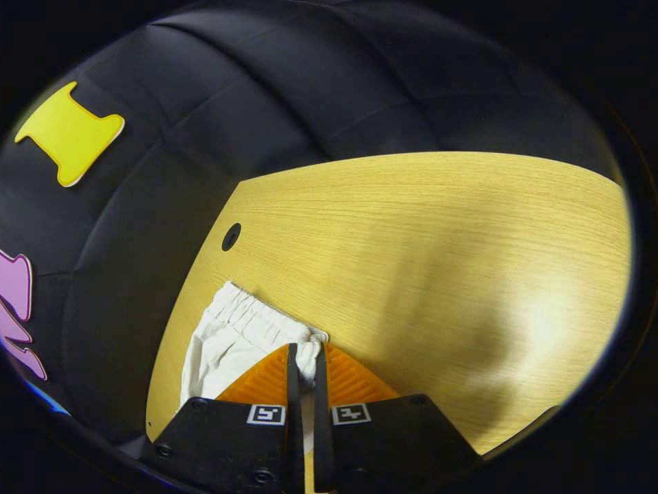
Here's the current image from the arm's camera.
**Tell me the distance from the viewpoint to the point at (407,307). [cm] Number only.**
12.8

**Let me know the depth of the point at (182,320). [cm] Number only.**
30.4

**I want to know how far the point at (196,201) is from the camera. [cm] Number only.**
38.0

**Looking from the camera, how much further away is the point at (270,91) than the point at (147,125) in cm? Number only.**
11.5

